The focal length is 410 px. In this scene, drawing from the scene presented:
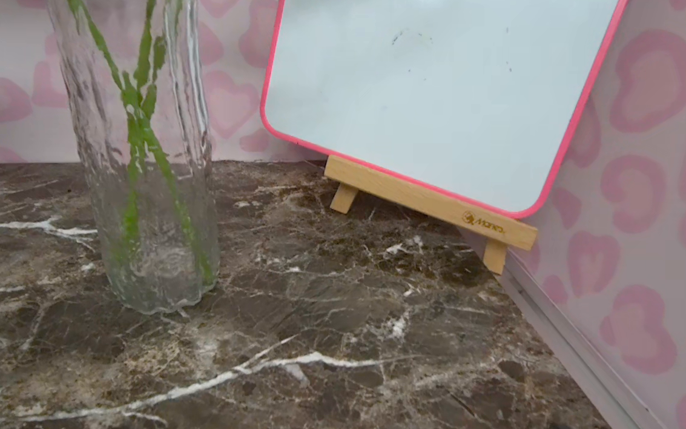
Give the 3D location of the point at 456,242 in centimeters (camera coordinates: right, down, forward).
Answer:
(10.9, 2.5, 39.6)

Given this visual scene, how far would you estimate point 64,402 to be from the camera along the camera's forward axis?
222 mm

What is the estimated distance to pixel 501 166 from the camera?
1.173ft

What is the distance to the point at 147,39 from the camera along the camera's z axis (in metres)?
0.212

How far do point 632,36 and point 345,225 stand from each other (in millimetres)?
282

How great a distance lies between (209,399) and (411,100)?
277mm

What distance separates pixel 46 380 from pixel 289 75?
0.305 metres

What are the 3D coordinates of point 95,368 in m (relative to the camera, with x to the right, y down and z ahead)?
(-0.150, 0.087, 0.242)

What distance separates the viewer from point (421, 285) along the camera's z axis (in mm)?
338

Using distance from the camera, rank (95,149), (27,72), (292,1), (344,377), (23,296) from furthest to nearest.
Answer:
(27,72) > (292,1) > (23,296) > (344,377) > (95,149)

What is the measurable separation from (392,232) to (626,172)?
20.1 cm

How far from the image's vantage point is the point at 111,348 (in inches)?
10.04

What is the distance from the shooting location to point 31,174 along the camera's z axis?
1.383 ft

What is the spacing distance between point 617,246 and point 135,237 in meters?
0.379

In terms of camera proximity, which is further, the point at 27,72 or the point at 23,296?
the point at 27,72

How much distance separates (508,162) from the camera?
0.355 metres

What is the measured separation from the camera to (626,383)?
0.345 metres

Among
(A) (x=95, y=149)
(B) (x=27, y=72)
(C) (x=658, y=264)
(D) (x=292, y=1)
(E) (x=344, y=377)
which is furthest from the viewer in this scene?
(B) (x=27, y=72)

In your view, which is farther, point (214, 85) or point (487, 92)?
point (214, 85)

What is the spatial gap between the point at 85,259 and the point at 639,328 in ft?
1.481

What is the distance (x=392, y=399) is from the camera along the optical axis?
0.247 metres

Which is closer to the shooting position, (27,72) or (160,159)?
(160,159)

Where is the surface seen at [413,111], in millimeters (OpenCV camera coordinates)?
(64, -87, 373)
